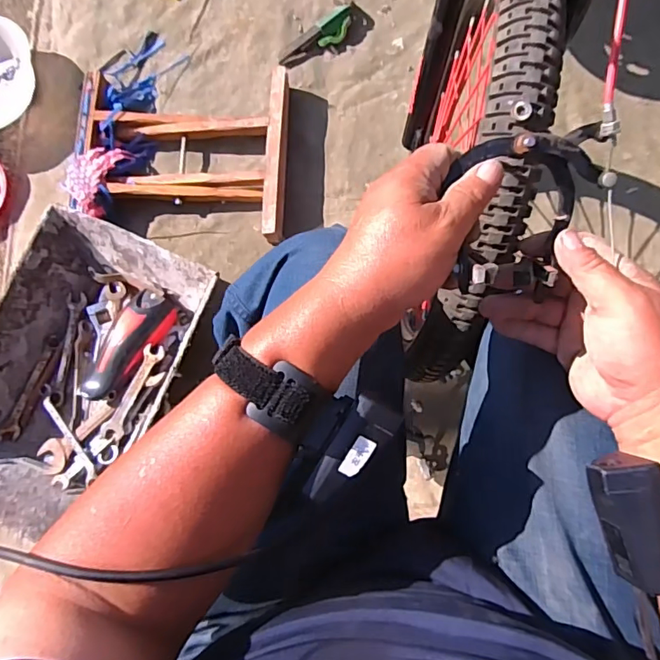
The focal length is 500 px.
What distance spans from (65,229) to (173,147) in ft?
0.82

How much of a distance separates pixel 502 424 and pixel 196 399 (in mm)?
248

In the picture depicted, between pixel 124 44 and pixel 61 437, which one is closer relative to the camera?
pixel 61 437

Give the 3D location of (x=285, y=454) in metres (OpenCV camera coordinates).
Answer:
(-0.026, 0.073, 0.297)

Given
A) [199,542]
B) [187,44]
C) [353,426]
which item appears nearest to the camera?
[199,542]

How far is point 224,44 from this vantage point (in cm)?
96.3

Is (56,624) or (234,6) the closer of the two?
(56,624)

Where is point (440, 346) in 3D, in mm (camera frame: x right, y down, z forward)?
(109, 16, 488)

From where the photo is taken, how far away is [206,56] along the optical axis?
963 mm

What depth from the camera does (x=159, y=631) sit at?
25.9cm

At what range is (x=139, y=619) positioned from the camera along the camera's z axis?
247mm

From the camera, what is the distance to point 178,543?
0.844ft

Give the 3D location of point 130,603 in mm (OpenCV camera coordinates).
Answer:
(-96, 132, 246)

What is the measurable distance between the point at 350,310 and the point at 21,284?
77.0 centimetres

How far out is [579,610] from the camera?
337 millimetres

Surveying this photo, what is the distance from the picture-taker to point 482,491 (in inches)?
15.93

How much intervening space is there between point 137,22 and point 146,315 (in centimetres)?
59.7

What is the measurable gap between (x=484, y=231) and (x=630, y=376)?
16.4 cm

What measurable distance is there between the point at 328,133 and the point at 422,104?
1.309ft

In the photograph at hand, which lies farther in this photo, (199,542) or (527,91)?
(527,91)

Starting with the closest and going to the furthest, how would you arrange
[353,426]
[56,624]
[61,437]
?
[56,624] → [353,426] → [61,437]

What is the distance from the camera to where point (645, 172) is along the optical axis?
847 mm

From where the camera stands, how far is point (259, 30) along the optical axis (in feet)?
3.16
